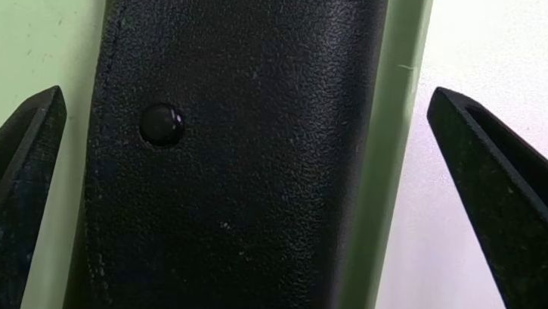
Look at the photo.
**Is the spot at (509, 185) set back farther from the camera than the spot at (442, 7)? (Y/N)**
N

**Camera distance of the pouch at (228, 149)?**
10.6 centimeters

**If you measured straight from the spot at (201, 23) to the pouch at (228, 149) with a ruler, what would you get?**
2.8 centimeters

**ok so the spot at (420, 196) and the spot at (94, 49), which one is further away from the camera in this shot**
the spot at (420, 196)

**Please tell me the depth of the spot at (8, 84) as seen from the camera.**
12.6 centimeters

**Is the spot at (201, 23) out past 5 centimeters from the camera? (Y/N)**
Y

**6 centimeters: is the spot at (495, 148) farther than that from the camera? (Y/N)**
Y

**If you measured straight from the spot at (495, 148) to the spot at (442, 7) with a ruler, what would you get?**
6.8 centimeters

